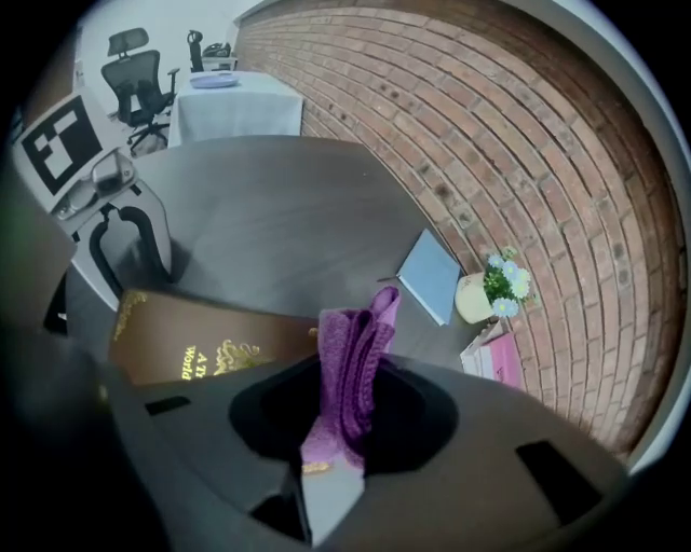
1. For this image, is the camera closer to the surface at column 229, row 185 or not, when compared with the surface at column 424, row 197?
Yes.
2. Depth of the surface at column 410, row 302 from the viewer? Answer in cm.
About 28.8cm.
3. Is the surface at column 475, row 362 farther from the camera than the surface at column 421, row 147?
No.
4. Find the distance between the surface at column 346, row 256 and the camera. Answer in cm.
About 26.6cm.
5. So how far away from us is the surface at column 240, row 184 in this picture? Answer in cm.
About 23.2cm.
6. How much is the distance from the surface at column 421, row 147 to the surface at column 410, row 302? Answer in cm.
About 45.4cm.
